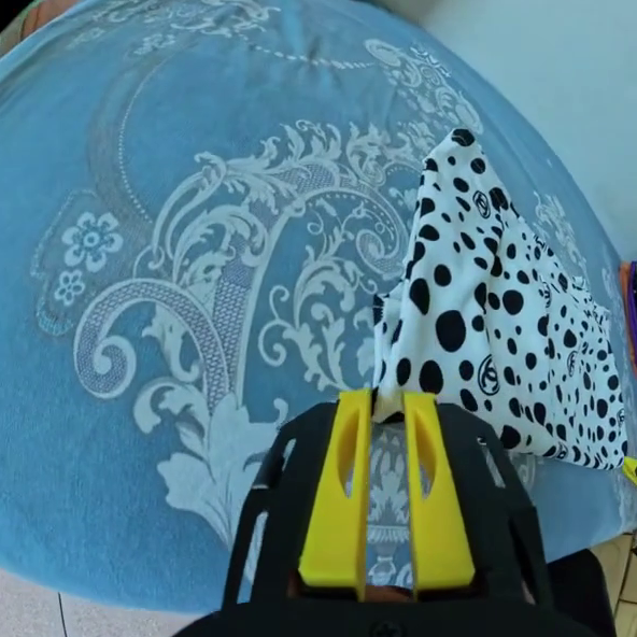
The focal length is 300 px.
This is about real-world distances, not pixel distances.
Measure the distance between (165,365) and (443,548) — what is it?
0.573 feet

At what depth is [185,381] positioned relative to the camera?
17.5 cm

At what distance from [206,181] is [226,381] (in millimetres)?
156

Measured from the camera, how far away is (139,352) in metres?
0.171

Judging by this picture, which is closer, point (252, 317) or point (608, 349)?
point (252, 317)

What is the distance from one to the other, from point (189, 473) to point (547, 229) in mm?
695

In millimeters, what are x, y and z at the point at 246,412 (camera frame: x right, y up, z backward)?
(-46, -56, -182)

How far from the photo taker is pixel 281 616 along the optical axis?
39mm

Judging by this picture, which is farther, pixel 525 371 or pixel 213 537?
pixel 525 371

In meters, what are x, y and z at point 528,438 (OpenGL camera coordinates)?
(0.234, -0.124, -0.262)

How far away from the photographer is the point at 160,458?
152mm

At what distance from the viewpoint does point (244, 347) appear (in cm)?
19.8

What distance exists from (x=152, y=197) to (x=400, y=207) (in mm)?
231

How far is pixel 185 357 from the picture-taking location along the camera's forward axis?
18.0cm

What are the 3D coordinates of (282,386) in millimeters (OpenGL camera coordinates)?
(-25, -44, -198)

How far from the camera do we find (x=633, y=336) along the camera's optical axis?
0.654m

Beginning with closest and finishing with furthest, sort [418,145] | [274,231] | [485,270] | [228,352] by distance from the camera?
[228,352], [274,231], [485,270], [418,145]

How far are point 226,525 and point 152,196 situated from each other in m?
0.227

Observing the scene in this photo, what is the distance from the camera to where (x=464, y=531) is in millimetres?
53

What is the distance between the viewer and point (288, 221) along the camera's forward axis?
0.806ft

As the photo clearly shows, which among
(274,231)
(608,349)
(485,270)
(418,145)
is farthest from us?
(608,349)

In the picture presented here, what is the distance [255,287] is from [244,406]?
8.1 centimetres

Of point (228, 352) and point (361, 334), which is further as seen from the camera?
point (361, 334)
